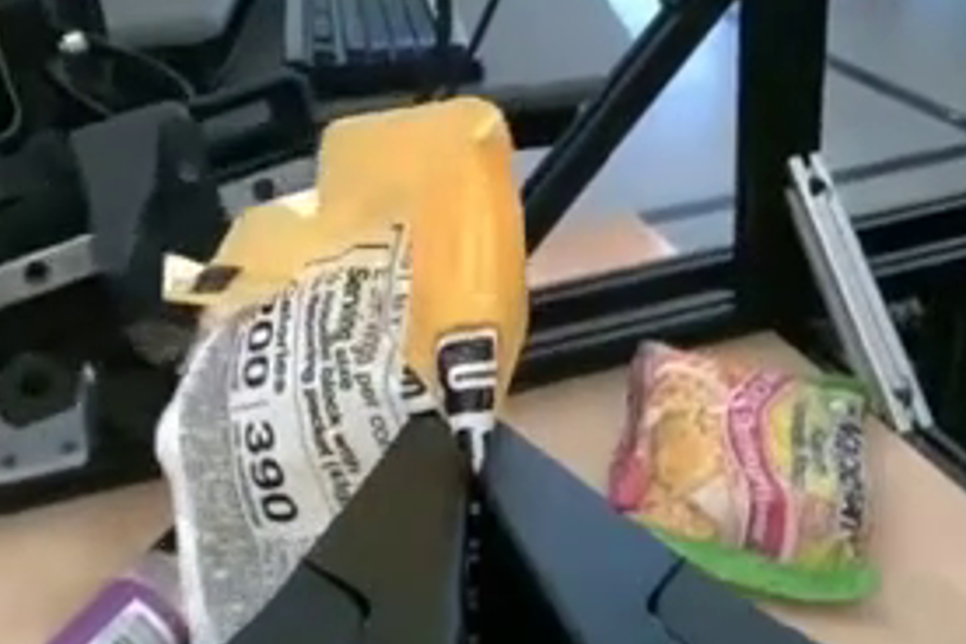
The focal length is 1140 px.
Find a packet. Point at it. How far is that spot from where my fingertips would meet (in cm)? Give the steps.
Where the fingertips would meet: pixel (442, 457), depth ~ 11.0 cm
Packet: pixel (736, 474), depth ~ 48.2 cm
Ahead = object depth - fingertip depth = 48.2 - 11.0 = 37.2 cm
Right of the fingertips ~ 16.0 cm
Down from the fingertips ~ 7.2 cm
Total distance = sqrt(ahead**2 + right**2 + down**2) = sqrt(37.2**2 + 16.0**2 + 7.2**2) = 41.1 cm
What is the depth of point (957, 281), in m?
0.66
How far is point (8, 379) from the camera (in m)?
0.29
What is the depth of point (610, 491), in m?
0.51
